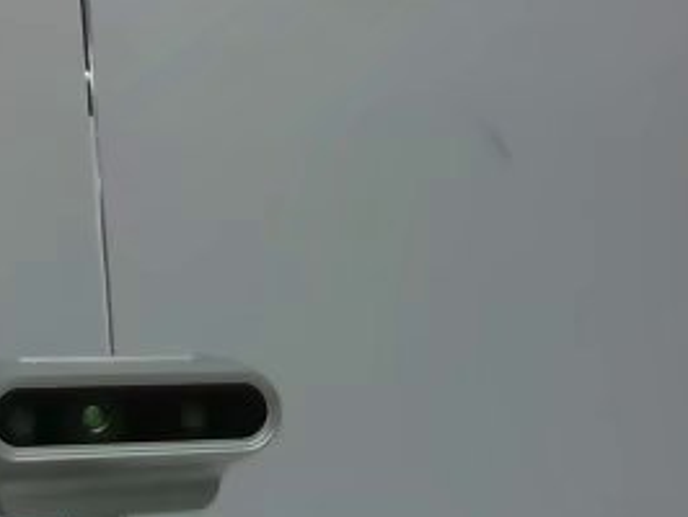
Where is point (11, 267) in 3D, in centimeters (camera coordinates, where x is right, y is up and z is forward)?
(-18.4, -0.5, 86.1)

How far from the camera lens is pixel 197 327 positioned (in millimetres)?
885

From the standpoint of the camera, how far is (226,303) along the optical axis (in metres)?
0.891

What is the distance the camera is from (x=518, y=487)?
36.30 inches

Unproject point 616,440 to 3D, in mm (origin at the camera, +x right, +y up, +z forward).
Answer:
(162, -109, 941)

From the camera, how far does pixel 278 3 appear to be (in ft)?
3.028

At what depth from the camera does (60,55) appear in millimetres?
885

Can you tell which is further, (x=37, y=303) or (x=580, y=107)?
(x=580, y=107)

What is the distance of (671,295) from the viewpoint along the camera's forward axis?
96.2cm

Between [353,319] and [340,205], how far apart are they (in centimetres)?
6.7

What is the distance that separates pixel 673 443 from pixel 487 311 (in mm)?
139

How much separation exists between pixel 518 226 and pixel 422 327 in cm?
8.7

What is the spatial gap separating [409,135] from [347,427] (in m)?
0.178

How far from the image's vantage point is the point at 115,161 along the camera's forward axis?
0.885 meters

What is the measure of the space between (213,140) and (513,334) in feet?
0.694

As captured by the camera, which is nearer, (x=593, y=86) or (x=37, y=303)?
(x=37, y=303)

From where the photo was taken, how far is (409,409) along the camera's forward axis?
91.1 cm

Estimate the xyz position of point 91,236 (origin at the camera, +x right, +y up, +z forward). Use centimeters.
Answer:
(-14.2, 1.2, 87.5)

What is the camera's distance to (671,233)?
96.7 cm

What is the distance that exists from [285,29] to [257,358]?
195 millimetres

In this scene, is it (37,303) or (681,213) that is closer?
(37,303)
